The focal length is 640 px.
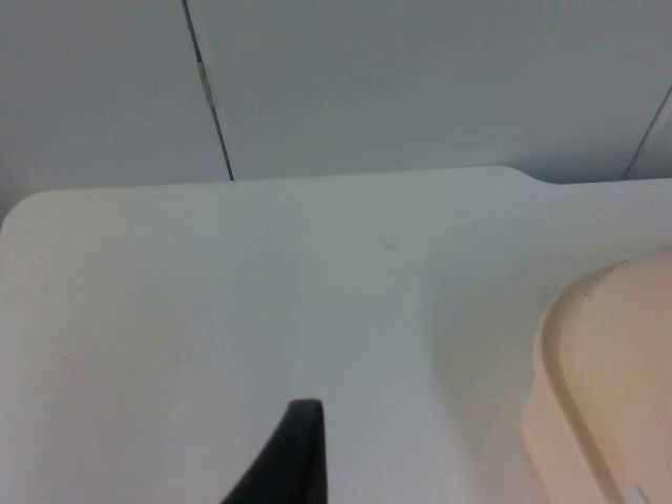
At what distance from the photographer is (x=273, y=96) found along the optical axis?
54.0 cm

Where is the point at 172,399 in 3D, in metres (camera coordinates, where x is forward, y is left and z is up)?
(0.509, 0.132, -0.107)

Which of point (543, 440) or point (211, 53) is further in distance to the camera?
point (211, 53)

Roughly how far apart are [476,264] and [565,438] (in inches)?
8.71

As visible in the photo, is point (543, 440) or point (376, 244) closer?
point (543, 440)

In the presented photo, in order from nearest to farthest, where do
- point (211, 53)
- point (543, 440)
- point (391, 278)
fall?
point (543, 440) < point (211, 53) < point (391, 278)

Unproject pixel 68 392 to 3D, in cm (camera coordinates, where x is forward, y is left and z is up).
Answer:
(51.4, 21.5, -10.2)

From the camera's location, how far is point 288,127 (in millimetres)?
572

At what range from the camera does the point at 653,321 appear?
312mm

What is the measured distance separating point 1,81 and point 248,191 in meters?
0.223

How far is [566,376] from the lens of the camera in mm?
370

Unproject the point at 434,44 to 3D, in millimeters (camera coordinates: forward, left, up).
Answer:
(506, -73, 171)

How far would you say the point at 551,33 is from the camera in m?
0.505

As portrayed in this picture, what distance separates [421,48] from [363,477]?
33.0 centimetres

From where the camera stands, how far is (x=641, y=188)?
0.614m

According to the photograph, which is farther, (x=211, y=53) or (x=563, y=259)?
(x=563, y=259)

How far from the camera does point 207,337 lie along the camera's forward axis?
0.539 m

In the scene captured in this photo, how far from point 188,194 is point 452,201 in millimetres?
254

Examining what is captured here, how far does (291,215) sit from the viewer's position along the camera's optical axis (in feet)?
1.994

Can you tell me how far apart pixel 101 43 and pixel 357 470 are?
37.0cm

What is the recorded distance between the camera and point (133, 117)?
1.806ft

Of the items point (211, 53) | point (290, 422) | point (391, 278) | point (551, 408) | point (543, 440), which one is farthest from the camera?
point (391, 278)

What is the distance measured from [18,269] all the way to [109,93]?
18.4 centimetres
